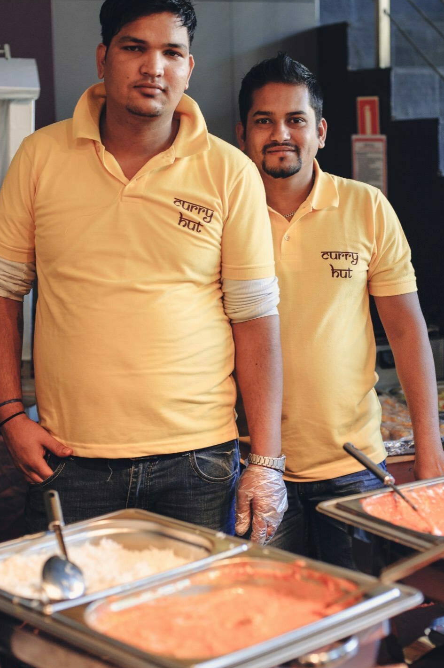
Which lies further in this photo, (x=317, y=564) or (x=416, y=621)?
(x=416, y=621)

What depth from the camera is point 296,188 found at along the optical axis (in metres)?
2.16

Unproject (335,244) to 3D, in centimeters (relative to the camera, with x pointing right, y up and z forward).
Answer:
(26, 20, 209)

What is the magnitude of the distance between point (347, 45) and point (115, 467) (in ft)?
9.49

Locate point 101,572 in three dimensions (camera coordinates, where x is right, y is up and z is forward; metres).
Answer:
(-0.15, -0.30, 1.16)

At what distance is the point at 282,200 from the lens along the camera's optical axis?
217cm

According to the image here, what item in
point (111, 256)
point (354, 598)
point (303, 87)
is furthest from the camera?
point (303, 87)

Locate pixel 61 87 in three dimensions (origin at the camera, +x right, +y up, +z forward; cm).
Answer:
(-69, 106, 396)

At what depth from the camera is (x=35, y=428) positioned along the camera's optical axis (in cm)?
185

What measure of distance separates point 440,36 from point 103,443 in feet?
11.5

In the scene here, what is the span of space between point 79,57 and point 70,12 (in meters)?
0.19

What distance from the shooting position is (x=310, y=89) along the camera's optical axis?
2.16m

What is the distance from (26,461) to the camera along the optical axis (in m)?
1.84

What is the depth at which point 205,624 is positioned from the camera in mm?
1033

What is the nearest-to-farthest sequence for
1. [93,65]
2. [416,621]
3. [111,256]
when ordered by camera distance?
1. [416,621]
2. [111,256]
3. [93,65]

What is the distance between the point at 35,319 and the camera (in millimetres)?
1911

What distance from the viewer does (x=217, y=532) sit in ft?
4.04

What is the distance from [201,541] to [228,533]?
0.73 metres

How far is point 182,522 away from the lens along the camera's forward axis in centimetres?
126

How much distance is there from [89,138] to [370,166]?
2358 millimetres

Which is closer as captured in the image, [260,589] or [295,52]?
[260,589]

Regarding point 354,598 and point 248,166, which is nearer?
point 354,598

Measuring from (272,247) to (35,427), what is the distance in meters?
0.64
